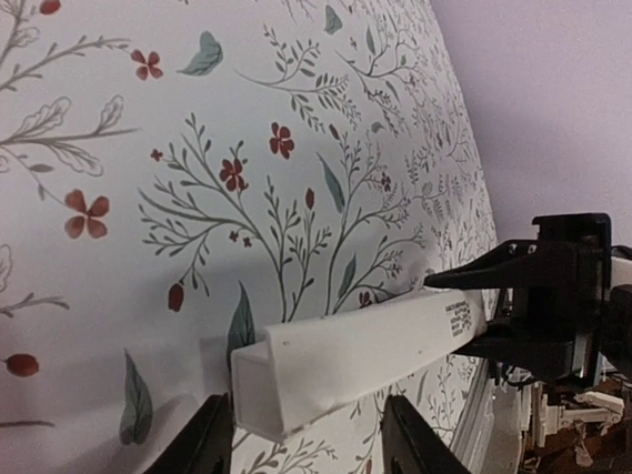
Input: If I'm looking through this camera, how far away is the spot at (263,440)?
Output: 12.5 cm
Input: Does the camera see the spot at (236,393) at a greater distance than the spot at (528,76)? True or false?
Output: false
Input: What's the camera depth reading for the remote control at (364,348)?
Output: 11.6 cm
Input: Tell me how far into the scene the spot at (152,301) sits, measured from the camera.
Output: 10.0 cm
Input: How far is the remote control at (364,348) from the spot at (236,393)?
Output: 4.3 cm
